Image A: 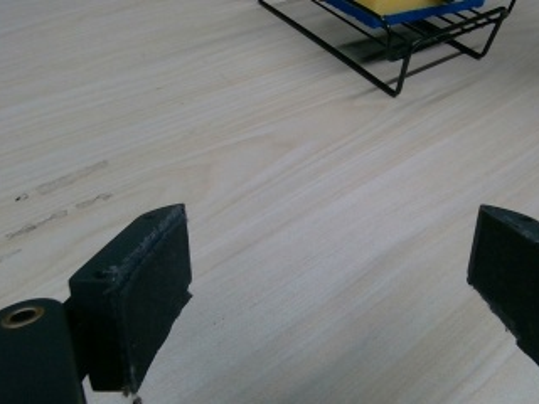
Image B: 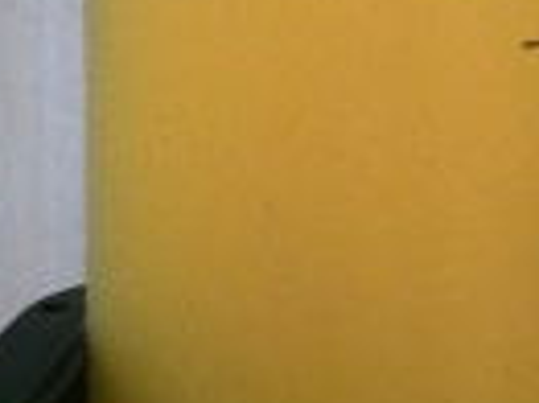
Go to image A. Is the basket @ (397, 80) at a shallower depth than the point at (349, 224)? No
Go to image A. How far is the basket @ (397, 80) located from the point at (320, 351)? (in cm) 21.9
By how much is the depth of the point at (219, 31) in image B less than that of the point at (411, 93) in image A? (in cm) 19.2
